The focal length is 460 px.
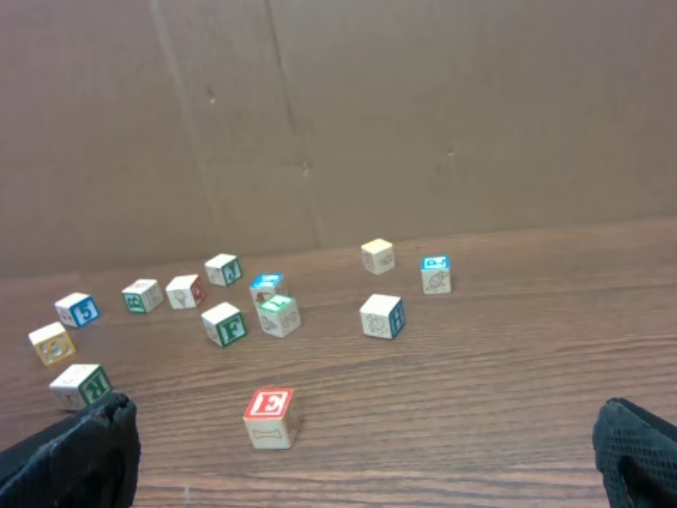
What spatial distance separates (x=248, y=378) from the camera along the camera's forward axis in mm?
420

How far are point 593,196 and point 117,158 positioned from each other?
635 millimetres

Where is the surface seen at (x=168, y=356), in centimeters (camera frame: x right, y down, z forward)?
(-17.1, 10.4, 47.9)

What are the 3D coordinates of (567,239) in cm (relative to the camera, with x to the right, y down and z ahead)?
(28.2, -1.8, 54.0)

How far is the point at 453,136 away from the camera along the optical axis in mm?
554

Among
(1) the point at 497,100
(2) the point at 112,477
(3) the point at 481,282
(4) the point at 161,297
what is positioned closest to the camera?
(2) the point at 112,477

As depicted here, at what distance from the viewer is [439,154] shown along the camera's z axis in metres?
0.57

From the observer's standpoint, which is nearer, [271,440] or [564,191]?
[271,440]

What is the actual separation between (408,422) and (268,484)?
10.6 cm

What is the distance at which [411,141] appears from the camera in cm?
56.7

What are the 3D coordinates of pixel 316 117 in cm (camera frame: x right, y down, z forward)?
(-2.6, -17.0, 57.6)

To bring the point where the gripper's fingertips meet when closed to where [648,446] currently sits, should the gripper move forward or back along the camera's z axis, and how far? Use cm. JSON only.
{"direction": "back", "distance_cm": 2.1}

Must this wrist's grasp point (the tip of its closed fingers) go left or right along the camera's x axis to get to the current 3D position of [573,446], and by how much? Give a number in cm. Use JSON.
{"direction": "right", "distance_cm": 14.6}

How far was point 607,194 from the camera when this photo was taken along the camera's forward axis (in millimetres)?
547

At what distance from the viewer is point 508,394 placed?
13.32 inches

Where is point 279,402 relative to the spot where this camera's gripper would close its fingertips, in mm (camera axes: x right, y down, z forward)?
(-50, 74, 245)

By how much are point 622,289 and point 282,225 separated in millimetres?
428

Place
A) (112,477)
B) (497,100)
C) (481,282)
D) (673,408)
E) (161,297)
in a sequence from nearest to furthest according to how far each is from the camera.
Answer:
(112,477) < (673,408) < (481,282) < (497,100) < (161,297)

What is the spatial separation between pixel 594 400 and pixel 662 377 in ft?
0.19

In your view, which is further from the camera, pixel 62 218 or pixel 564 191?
pixel 62 218

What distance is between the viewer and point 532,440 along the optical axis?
0.30 m

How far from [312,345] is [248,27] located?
0.38m

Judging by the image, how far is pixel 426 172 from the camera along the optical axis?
580 mm

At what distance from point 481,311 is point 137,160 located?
19.63 inches

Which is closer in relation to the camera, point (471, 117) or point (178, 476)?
point (178, 476)

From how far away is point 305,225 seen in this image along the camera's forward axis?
0.65m

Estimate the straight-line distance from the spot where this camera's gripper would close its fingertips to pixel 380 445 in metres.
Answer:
0.25
